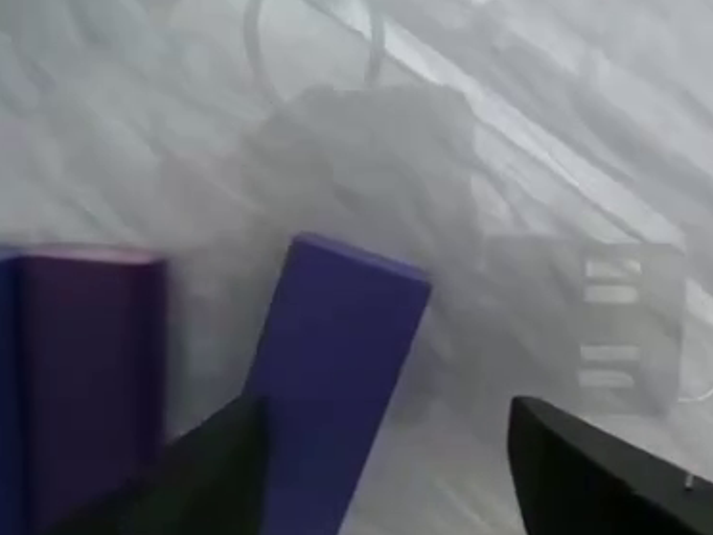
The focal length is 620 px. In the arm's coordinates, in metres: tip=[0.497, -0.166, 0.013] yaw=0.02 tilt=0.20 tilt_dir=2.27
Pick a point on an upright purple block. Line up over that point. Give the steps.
Upright purple block: at (332, 420)
Spot straight below the gripper: (394, 420)
Offset right in the image ≈ -0.011 m
Offset up in the image ≈ 0.002 m
Image right, in the arm's axes = (cos(yaw), sin(yaw)) = (cos(0.02), sin(0.02)) = (1.000, 0.020)
Image up, in the arm's axes = (-sin(yaw), cos(yaw)) = (-0.020, 1.000)
Move = offset right × image right + offset up × image up = -0.011 × (1.000, 0.020) + 0.002 × (-0.020, 1.000) = (-0.011, 0.002) m
New position = tip + move = (0.497, -0.166) + (-0.011, 0.002) = (0.486, -0.164) m
Length of the move = √((-0.011)² + 0.002²) = 0.011 m
Lined up to begin with (within 0.02 m)? 0.011 < 0.02, so yes
